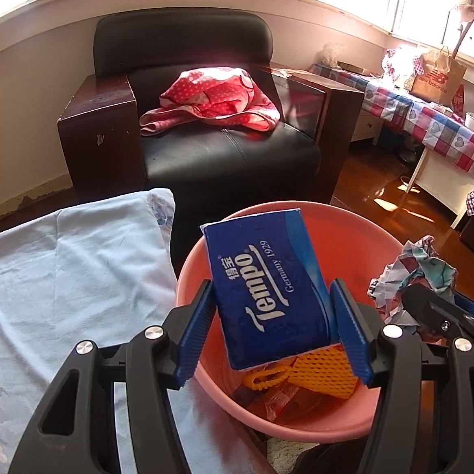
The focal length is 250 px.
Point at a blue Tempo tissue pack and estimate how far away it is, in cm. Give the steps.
Position in the image: (266, 287)
Endpoints: (215, 299), (321, 273)
Apparent span = sqrt((321 - 215)^2 + (299 - 273)^2) = 109 px
Physical span ≈ 5.1 cm
Distance = focal length * physical span / apparent span = 250 * 5.1 / 109 = 11.7 cm
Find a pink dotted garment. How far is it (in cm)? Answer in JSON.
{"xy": [211, 102], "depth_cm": 77.1}
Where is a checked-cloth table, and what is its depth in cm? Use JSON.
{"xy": [431, 120], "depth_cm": 103.3}
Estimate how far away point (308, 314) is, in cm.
10.6
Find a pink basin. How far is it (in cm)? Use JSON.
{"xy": [352, 230], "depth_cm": 26.8}
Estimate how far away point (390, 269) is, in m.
0.151
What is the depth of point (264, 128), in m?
0.774
